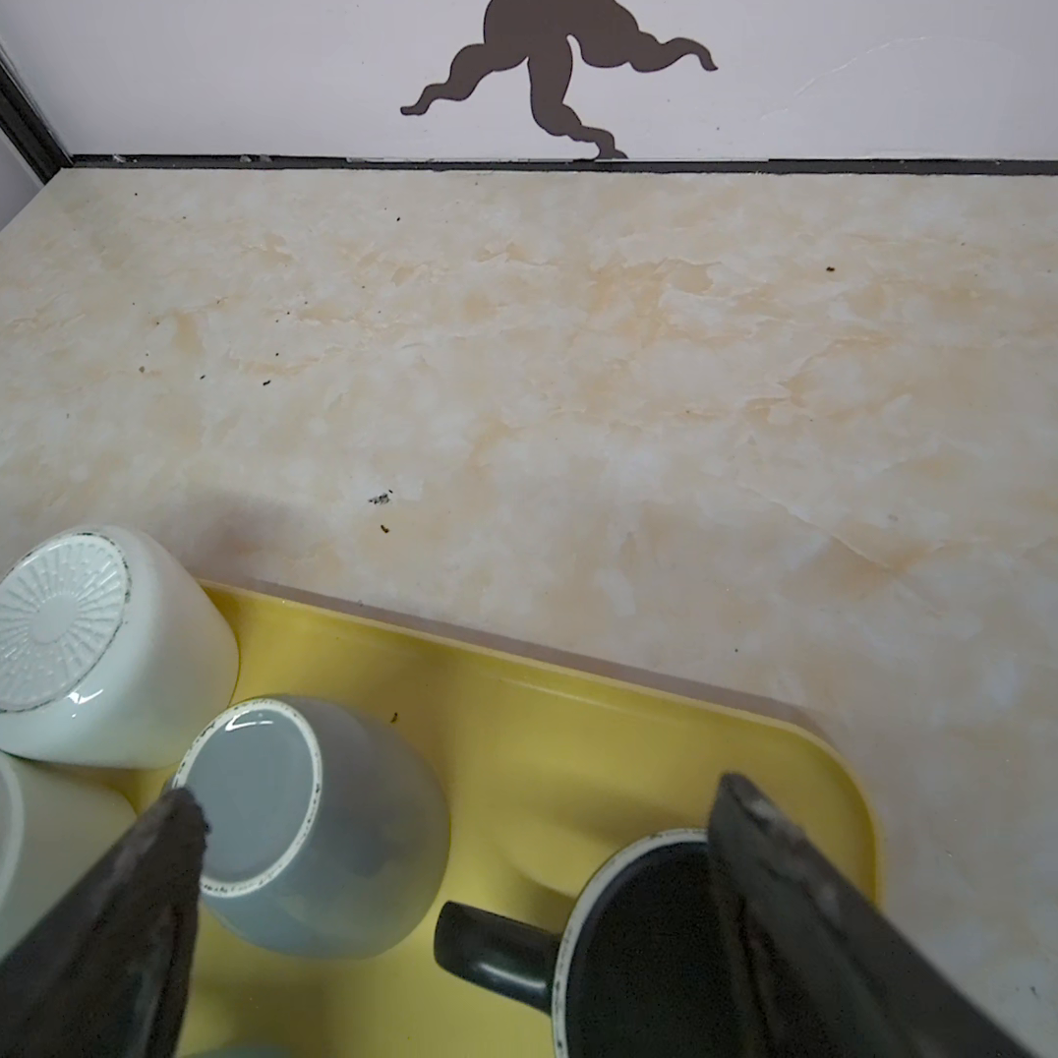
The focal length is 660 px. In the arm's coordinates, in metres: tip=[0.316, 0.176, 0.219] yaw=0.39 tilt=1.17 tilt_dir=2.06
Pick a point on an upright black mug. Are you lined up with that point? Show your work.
Upright black mug: pixel (639, 952)
Spot straight below the gripper: (551, 921)
Offset right in the image ≈ 0.022 m
Offset up in the image ≈ -0.007 m
Image right, in the arm's axes = (cos(yaw), sin(yaw)) = (cos(0.39), sin(0.39)) = (0.925, 0.380)
Image up, in the arm's axes = (-sin(yaw), cos(yaw)) = (-0.380, 0.925)
Move = offset right * image right + offset up * image up = 0.022 * (0.925, 0.380) + (-0.007) * (-0.380, 0.925) = (0.023, 0.002) m
Goal = tip + move = (0.316, 0.176) + (0.023, 0.002) = (0.339, 0.178) m
Distance to move = sqrt(0.023^2 + 0.002^2) = 0.023 m
Lined up (within 0.02 m)? 0.023 >= 0.02, so no
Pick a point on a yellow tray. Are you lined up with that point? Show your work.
Yellow tray: pixel (556, 696)
Spot straight below the gripper: (551, 921)
Offset right in the image ≈ -0.001 m
Offset up in the image ≈ 0.088 m
Image right, in the arm's axes = (cos(yaw), sin(yaw)) = (cos(0.39), sin(0.39)) = (0.925, 0.380)
Image up, in the arm's axes = (-sin(yaw), cos(yaw)) = (-0.380, 0.925)
Move = offset right * image right + offset up * image up = -0.001 * (0.925, 0.380) + 0.088 * (-0.380, 0.925) = (-0.034, 0.081) m
Goal = tip + move = (0.316, 0.176) + (-0.034, 0.081) = (0.282, 0.257) m
Distance to move = sqrt((-0.034)^2 + 0.081^2) = 0.088 m
Lined up (within 0.02 m)? 0.088 >= 0.02, so no
